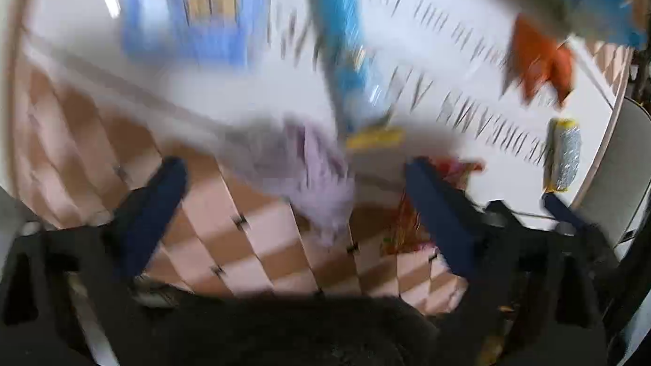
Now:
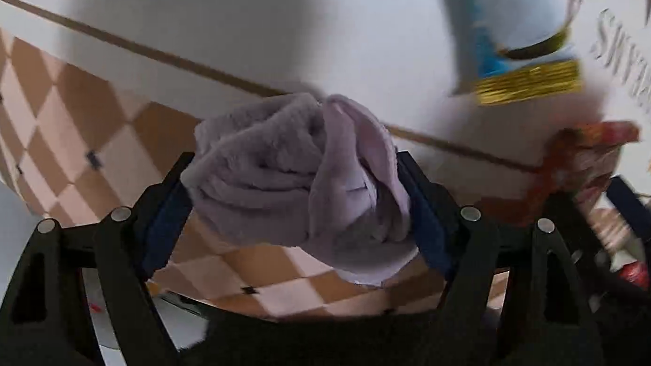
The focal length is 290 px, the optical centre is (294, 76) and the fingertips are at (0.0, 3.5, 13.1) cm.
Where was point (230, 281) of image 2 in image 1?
[205, 261]
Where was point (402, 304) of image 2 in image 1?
[326, 286]
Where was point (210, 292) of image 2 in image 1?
[189, 275]
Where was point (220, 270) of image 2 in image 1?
[198, 252]
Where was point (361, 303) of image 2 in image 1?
[297, 282]
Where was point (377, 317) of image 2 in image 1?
[310, 296]
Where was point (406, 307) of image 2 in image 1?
[330, 289]
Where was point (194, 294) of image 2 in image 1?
[176, 279]
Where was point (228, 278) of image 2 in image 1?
[204, 259]
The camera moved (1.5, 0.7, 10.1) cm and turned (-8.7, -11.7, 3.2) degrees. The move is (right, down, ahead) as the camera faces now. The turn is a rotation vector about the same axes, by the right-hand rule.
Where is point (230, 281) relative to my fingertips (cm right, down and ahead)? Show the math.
In image 1: (205, 261)
Lens distortion: significant, but it mostly cancels in the depth
With the camera's turn undone = (205, 261) rotated by (8.7, 11.7, -3.2) degrees = (279, 201)
Parallax in y = 201 - 281 = -80 px
Pixels from centre = 201 - 76 = 125 px
Depth = (focal length · move down - pixels from centre · move ahead) / parallax = (290 · 0.7 - 125 · 10.1) / (-80) = (203 - 1262.5) / (-80) = -1059.5 / (-80) = 13.2 cm
Right of the camera ≈ -3.7 cm
Down from the camera ≈ 11.7 cm
Offset = (right, down, depth) - fingertips = (-3.7, 11.7, 13.2) - (0.0, 3.5, 13.1) = (-3.7, 8.2, 0.1) cm
Between the fingers? no
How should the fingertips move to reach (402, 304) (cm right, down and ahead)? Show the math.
In image 1: (326, 286)
Lens distortion: too large to triangulate
Depth ≈ 14.1 cm
Right of the camera ≈ 7.3 cm
Down from the camera ≈ 15.6 cm
Offset = (right, down, depth) - fingertips = (7.3, 15.6, 14.1) - (0.0, 3.5, 13.1) = (7.3, 12.1, 1.0) cm
Between the fingers? no
